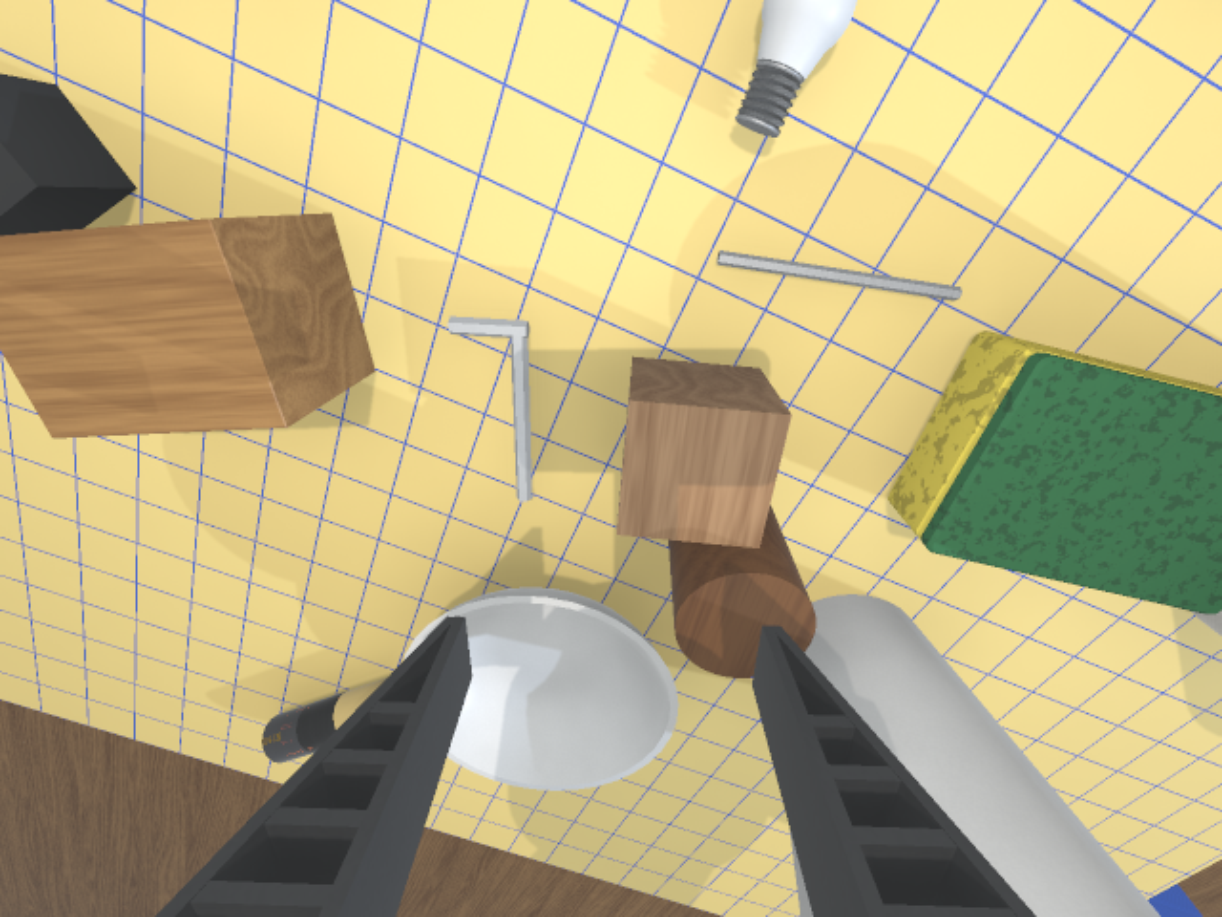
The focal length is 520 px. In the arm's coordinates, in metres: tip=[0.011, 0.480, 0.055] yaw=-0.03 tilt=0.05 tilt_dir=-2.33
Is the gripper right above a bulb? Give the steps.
Bulb: pixel (789, 56)
Going straight down, the gripper lands at: (622, 503)
Gap right in the image ≈ 0.033 m
Gap up in the image ≈ 0.102 m
Image right, in the arm's axes = (cos(yaw), sin(yaw)) = (cos(-0.03), sin(-0.03)) = (1.000, -0.030)
Image up, in the arm's axes = (-sin(yaw), cos(yaw)) = (0.030, 1.000)
Move = gap right · image right + gap up · image up = 0.033 · (1.000, -0.030) + 0.102 · (0.030, 1.000) = (0.036, 0.101) m
Target = tip + move = (0.011, 0.480) + (0.036, 0.101) = (0.047, 0.581) m
Distance to move = √(0.036² + 0.101²) = 0.107 m
Lined up (within 0.02 m)? 0.107 ≥ 0.02, so no
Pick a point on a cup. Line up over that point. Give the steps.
Cup: pixel (965, 763)
Going straight down, the gripper lands at: (622, 503)
Gap right in the image ≈ 0.089 m
Gap up in the image ≈ -0.051 m
Image right, in the arm's axes = (cos(yaw), sin(yaw)) = (cos(-0.03), sin(-0.03)) = (1.000, -0.030)
Image up, in the arm's axes = (-sin(yaw), cos(yaw)) = (0.030, 1.000)
Move = gap right · image right + gap up · image up = 0.089 · (1.000, -0.030) + (-0.051) · (0.030, 1.000) = (0.087, -0.054) m
Target = tip + move = (0.011, 0.480) + (0.087, -0.054) = (0.098, 0.426) m
Distance to move = √(0.087² + (-0.054)²) = 0.102 m
Lined up to begin with (within 0.02 m)? 0.102 ≥ 0.02, so no
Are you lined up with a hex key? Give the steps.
Hex key: pixel (518, 386)
Going straight down, the gripper lands at: (622, 503)
Gap right in the image ≈ -0.035 m
Gap up in the image ≈ 0.020 m
Image right, in the arm's axes = (cos(yaw), sin(yaw)) = (cos(-0.03), sin(-0.03)) = (1.000, -0.030)
Image up, in the arm's axes = (-sin(yaw), cos(yaw)) = (0.030, 1.000)
Move = gap right · image right + gap up · image up = -0.035 · (1.000, -0.030) + 0.020 · (0.030, 1.000) = (-0.034, 0.021) m
Target = tip + move = (0.011, 0.480) + (-0.034, 0.021) = (-0.023, 0.501) m
Distance to move = √((-0.034)² + 0.021²) = 0.040 m
Lined up (within 0.02 m)? 0.040 ≥ 0.02, so no
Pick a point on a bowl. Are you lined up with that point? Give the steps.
Bowl: pixel (558, 692)
Going straight down, the gripper lands at: (622, 503)
Gap right in the image ≈ -0.025 m
Gap up in the image ≈ -0.118 m
Image right, in the arm's axes = (cos(yaw), sin(yaw)) = (cos(-0.03), sin(-0.03)) = (1.000, -0.030)
Image up, in the arm's axes = (-sin(yaw), cos(yaw)) = (0.030, 1.000)
Move = gap right · image right + gap up · image up = -0.025 · (1.000, -0.030) + (-0.118) · (0.030, 1.000) = (-0.029, -0.117) m
Target = tip + move = (0.011, 0.480) + (-0.029, -0.117) = (-0.018, 0.363) m
Distance to move = √((-0.029)² + (-0.117)²) = 0.121 m
Lined up (within 0.02 m)? 0.121 ≥ 0.02, so no
